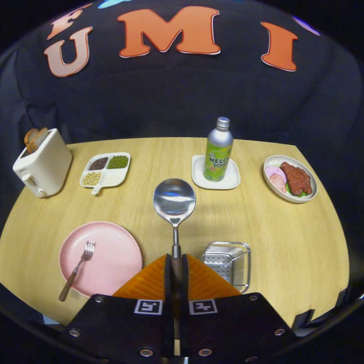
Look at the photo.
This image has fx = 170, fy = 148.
Question: Edge to edge, how wide is the green bottle at x=218, y=150?
A) 21.0 centimeters
B) 10.9 centimeters
C) 5.6 centimeters
D) 2.9 centimeters
Answer: C)

Question: At what distance from the camera does the green bottle at x=218, y=150 appear?
A) 20.3 centimeters
B) 34.9 centimeters
C) 60.0 centimeters
Answer: B)

Question: Need the closer of the round wooden table at x=294, y=243 and the divided snack dish at x=107, y=169 to the camera.
A) the round wooden table
B) the divided snack dish
Answer: A)

Question: Estimate the camera's range to the pink plate at x=111, y=263.
A) 128.0 centimeters
B) 62.5 centimeters
C) 30.5 centimeters
Answer: C)

